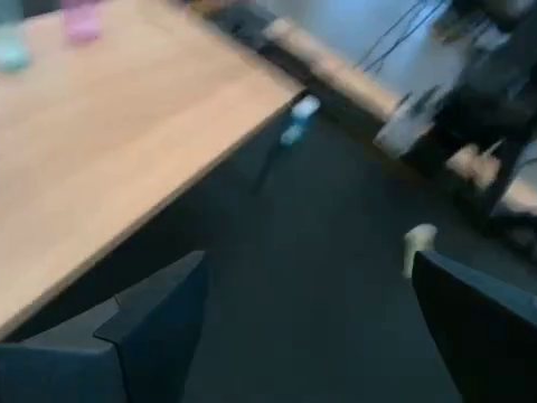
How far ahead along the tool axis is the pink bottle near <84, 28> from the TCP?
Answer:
The fingertips would draw level with the pink bottle near <84, 28> after a forward move of 23.7 centimeters.
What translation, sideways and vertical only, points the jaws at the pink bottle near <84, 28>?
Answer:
Lining up the fingers on the pink bottle near <84, 28> means moving them 17.3 centimeters left and 9.2 centimeters up.
